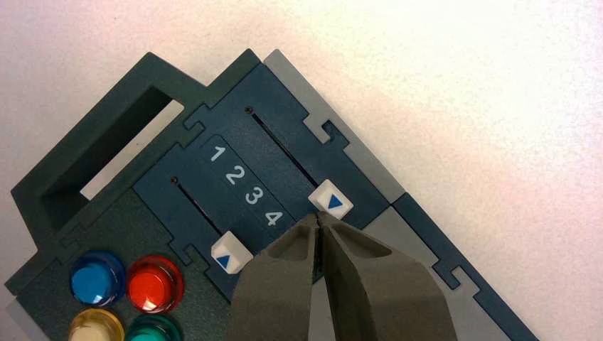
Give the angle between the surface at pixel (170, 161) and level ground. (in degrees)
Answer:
1
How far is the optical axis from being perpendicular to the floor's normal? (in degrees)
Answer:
86
